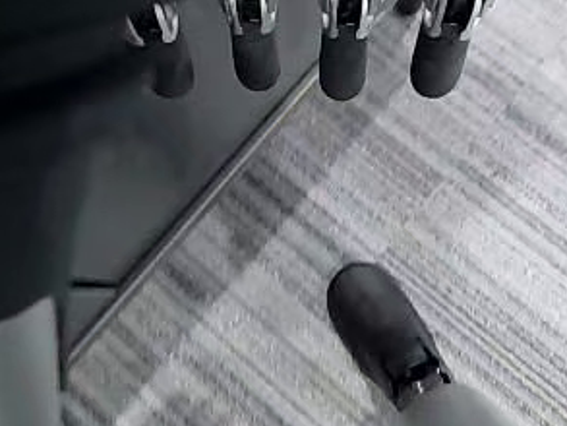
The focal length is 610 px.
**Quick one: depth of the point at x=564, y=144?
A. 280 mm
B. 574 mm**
B.

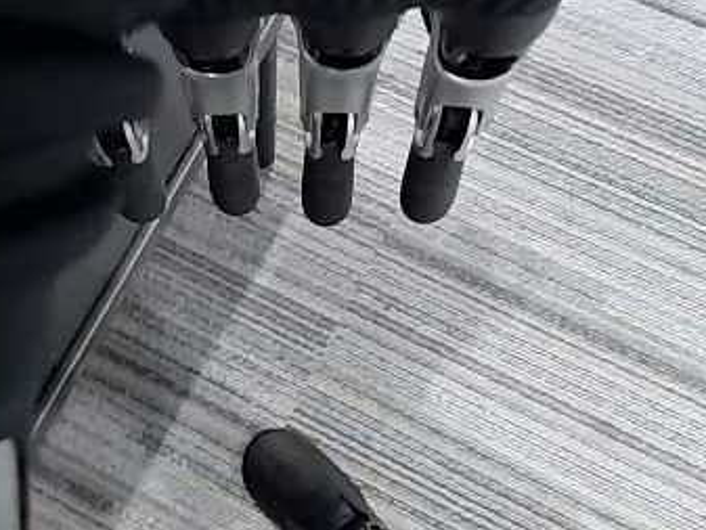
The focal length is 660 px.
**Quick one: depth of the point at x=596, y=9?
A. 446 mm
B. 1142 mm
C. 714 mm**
C.

